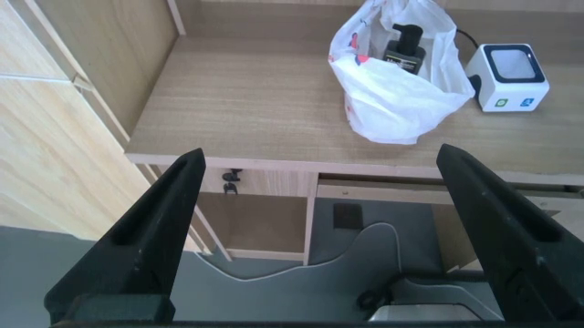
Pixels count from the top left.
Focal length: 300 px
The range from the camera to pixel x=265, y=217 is 1082 millimeters.
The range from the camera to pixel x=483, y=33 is 681 millimeters.
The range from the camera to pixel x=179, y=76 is 592 millimeters.
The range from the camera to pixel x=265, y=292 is 1052 millimeters.
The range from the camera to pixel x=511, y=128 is 524 millimeters.
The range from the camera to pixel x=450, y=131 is 519 millimeters.
